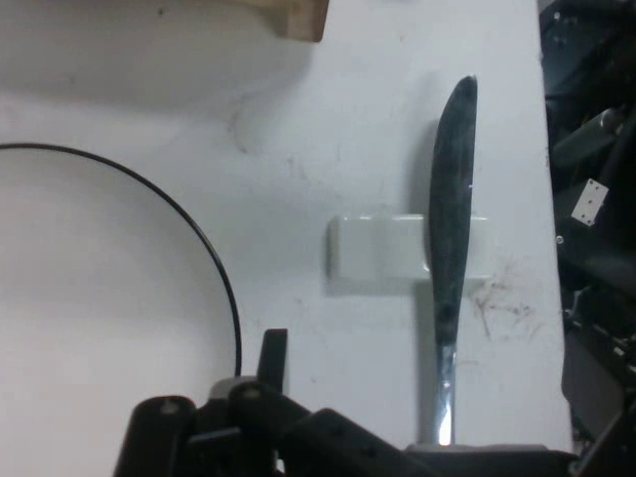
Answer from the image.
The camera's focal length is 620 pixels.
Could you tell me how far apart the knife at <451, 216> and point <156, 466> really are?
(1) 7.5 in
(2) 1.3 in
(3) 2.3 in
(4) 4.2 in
(1)
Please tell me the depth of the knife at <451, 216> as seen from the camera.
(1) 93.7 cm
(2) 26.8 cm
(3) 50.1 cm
(2)
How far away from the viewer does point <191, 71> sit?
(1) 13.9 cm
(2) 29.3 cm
(2)
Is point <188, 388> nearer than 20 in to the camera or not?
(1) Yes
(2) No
(1)
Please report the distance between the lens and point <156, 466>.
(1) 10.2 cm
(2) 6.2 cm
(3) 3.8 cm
(1)
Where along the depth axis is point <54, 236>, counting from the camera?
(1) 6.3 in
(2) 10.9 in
(2)
